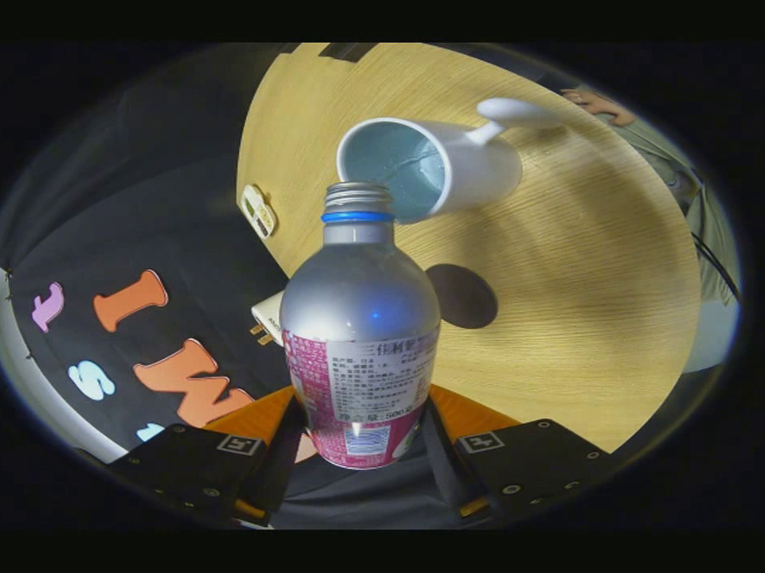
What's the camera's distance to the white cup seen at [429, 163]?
5.9 inches

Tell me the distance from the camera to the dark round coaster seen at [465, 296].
9.3 inches

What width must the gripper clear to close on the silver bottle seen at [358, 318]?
2.4 inches

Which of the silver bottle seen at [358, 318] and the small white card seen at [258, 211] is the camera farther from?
the small white card

